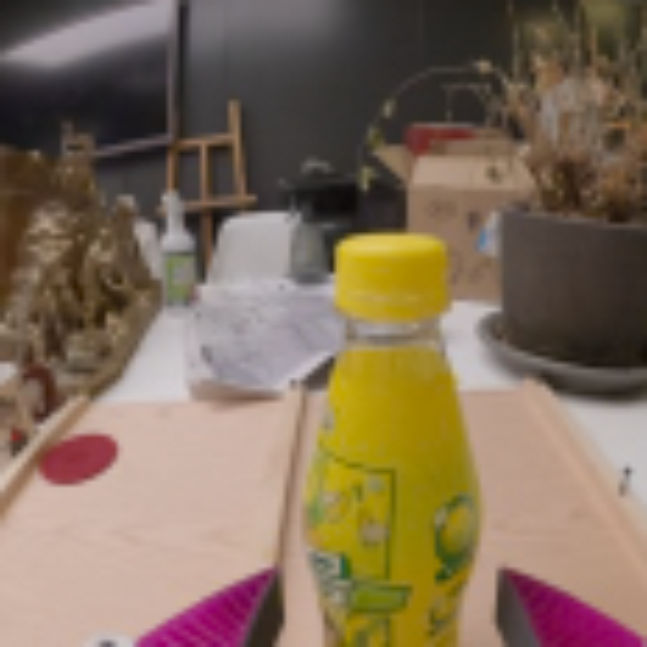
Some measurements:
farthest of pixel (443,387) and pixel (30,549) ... pixel (30,549)
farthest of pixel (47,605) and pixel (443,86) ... pixel (443,86)
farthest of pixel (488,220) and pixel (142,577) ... pixel (488,220)
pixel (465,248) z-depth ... 85.9 centimetres
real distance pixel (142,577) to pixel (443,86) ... 263.9 centimetres
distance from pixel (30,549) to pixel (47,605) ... 7.0 centimetres
